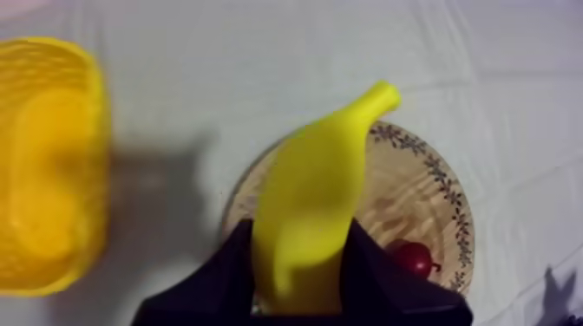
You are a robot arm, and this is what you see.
Q: Tell me if the banana at (312,204) is nearer to the camera than 20 centimeters.
A: Yes.
Q: please estimate depth for the board at (426,194)
Report lengths in cm. A rough figure will do.
A: ~40 centimeters.
Q: Taking depth into account, what's the distance between the banana at (312,204) and the board at (426,194) (cm)? A rough figure will do.
A: ~34 centimeters.
Q: Identify whichever of the spot at (45,34) and the spot at (571,74) lies farther from the camera.
A: The spot at (571,74).
Q: Find the distance between the basket at (48,166) and the camera. Report lengths in cm. A rough figure will do.
A: ~32 centimeters.
Q: delta depth the spot at (563,249) vs the spot at (350,140) (cm)? A rough figure will do.
A: ~34 centimeters.
Q: Please identify which of the spot at (469,35) and the spot at (107,207) is nearest the camera.
A: The spot at (107,207).
